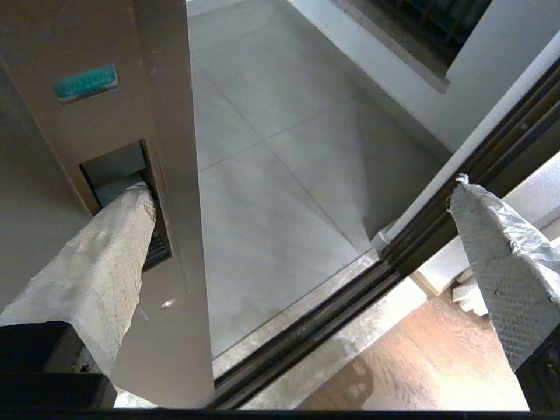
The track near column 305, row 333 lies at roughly 1.11 m from the camera.
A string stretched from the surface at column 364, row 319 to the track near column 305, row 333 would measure 0.19 m.
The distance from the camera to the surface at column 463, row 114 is 1.42 m.
